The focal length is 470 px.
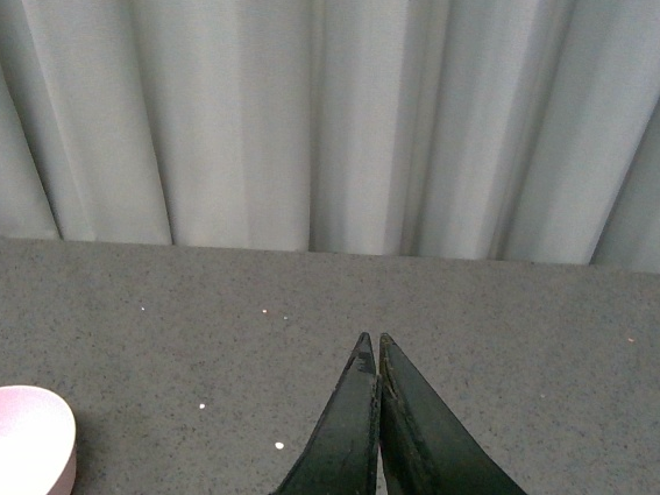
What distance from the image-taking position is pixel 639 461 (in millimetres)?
361

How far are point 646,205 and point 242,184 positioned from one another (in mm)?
499

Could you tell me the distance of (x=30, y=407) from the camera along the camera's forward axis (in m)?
0.337

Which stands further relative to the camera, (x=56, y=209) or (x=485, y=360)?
(x=56, y=209)

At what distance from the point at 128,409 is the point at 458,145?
1.429 feet

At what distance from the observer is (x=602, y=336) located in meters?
0.477

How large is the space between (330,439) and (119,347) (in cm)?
43.0

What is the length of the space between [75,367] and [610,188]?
59.6cm

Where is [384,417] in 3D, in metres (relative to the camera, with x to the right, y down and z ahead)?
(0.010, 0.030, 0.084)

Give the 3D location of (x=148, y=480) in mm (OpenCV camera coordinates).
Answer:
(-132, 170, 336)

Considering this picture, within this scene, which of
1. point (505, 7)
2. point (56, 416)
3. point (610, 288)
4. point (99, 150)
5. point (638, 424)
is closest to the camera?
point (56, 416)

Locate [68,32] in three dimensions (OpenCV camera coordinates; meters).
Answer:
(-0.245, -0.201, 0.423)

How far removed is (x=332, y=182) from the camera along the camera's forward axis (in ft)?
1.841

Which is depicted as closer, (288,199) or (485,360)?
(485,360)

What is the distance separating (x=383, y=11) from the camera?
0.431 meters

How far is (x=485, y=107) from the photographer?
1.638 feet

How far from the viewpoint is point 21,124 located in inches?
20.23

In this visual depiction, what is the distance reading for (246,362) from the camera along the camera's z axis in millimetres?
432

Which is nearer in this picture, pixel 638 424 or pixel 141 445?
pixel 141 445

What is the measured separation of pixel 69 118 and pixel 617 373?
0.597m

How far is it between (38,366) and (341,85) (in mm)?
403

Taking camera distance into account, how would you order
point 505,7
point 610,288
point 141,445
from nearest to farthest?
point 141,445 → point 505,7 → point 610,288

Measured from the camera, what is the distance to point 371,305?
19.86 inches
